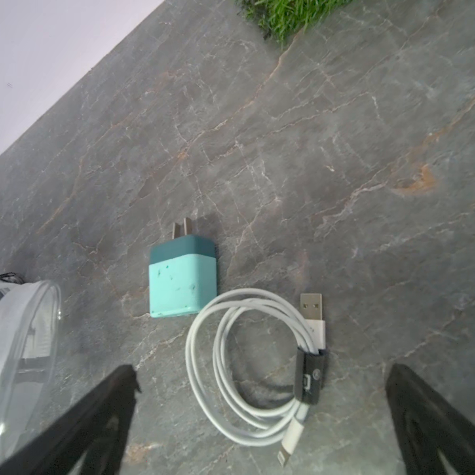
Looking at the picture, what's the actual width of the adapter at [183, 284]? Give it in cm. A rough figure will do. Just about 5 cm.
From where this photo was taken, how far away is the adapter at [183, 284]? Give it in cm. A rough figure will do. I'd estimate 16 cm.
